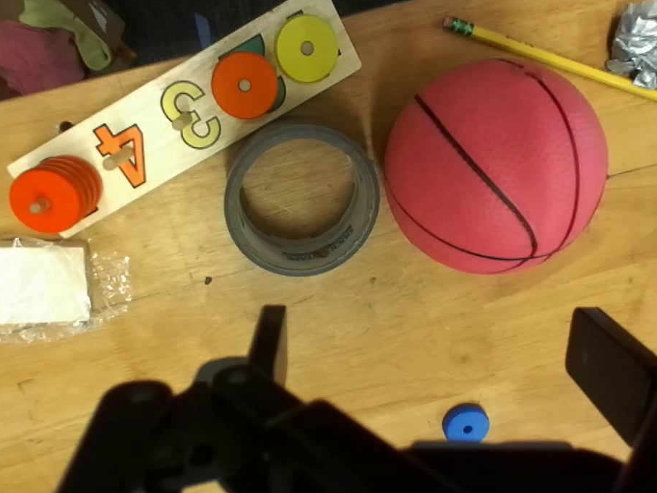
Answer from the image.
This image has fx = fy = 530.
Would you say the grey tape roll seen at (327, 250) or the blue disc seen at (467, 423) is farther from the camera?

blue disc

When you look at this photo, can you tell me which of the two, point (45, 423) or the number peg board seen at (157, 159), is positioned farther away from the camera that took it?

point (45, 423)

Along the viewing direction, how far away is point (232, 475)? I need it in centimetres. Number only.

11.5

